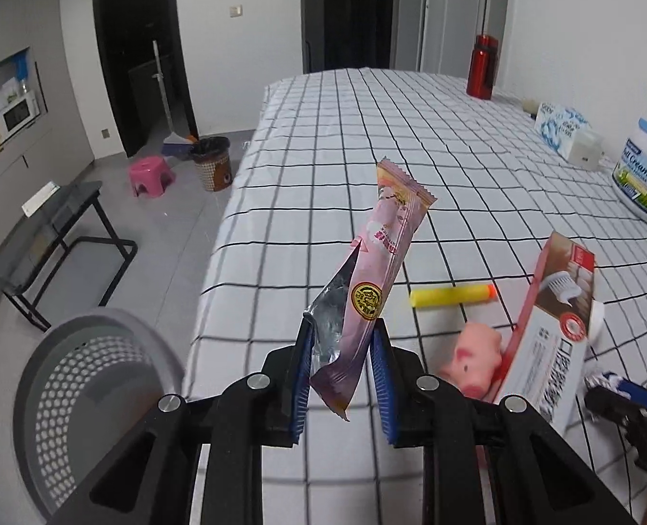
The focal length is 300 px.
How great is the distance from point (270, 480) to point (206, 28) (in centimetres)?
238.2

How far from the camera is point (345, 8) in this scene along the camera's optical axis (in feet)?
7.774

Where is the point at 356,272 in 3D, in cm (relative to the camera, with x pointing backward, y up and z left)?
(-12.0, -0.4, -1.3)

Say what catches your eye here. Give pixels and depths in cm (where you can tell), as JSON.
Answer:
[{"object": "tissue pack", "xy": [561, 127], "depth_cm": 37.6}, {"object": "yellow foam dart", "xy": [453, 296], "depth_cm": 20.3}, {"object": "grey perforated waste basket", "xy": [89, 392]}, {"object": "red bottle", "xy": [482, 67], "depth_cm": 55.3}, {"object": "small glass side table", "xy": [51, 239]}, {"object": "pink snack wrapper", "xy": [381, 263], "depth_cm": 12.3}]

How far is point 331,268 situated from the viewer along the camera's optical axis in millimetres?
237

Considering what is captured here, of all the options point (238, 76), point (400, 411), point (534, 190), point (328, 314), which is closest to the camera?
point (400, 411)

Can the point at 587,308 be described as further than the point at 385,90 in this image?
No

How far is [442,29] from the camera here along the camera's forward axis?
1.384 m

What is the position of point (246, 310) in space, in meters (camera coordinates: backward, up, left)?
(-0.212, -0.036, 0.057)

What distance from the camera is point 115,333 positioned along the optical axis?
0.801ft

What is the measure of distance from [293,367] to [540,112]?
696 mm

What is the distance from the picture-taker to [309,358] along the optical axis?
10.4 cm

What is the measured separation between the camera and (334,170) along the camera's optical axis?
0.342m

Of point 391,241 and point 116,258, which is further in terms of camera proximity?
point 116,258

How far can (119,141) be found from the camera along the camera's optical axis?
82.75 inches

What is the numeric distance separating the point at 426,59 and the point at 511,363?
238.6cm

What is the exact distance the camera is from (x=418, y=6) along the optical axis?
1959mm

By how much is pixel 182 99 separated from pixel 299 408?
251.9 centimetres
